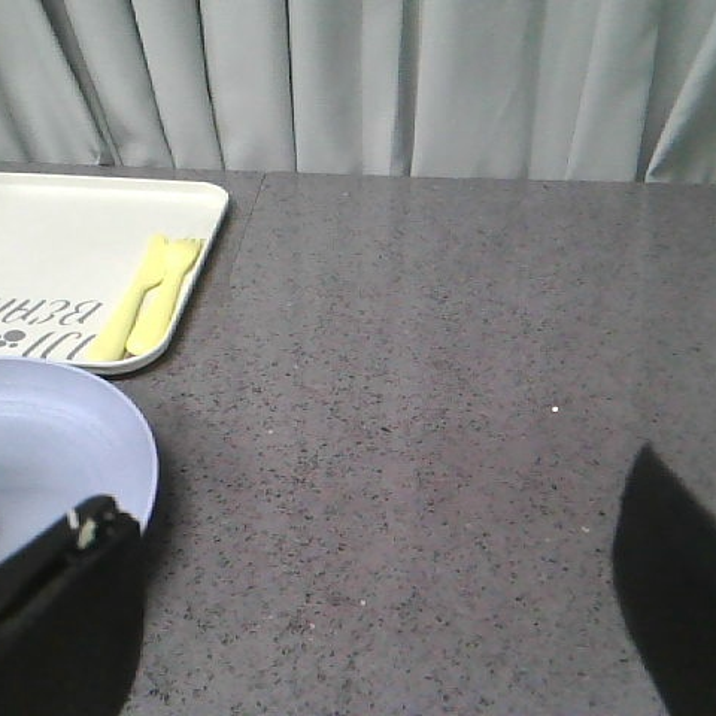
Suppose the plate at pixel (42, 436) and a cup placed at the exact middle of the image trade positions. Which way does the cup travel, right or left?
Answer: Left
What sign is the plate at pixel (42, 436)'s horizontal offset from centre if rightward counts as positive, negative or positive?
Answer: Negative
